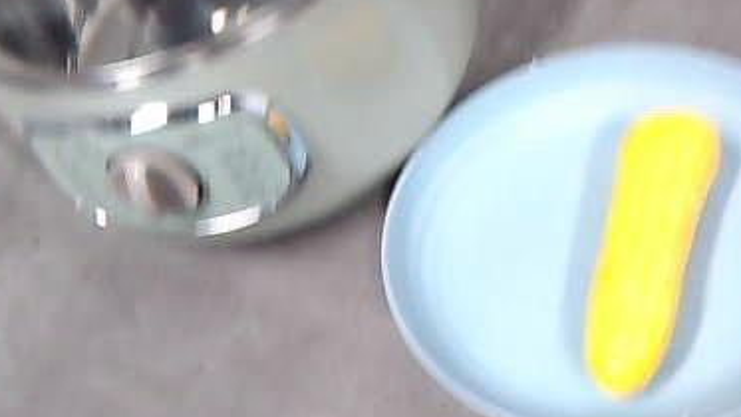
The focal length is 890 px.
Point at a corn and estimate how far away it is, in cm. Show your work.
Pixel: (668, 155)
Endpoints: (602, 240), (687, 263)
Span in pixels = √((687 − 602)² + (263 − 240)²) = 88 px
Real span ≈ 3.4 cm
Depth = focal length × real span ÷ span in pixels = 890 × 3.4 ÷ 88 = 34.4 cm
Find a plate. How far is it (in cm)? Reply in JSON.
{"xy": [501, 201], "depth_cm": 43.0}
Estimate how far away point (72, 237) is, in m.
0.498
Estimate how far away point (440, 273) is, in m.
0.418
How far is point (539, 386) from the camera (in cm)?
37.9
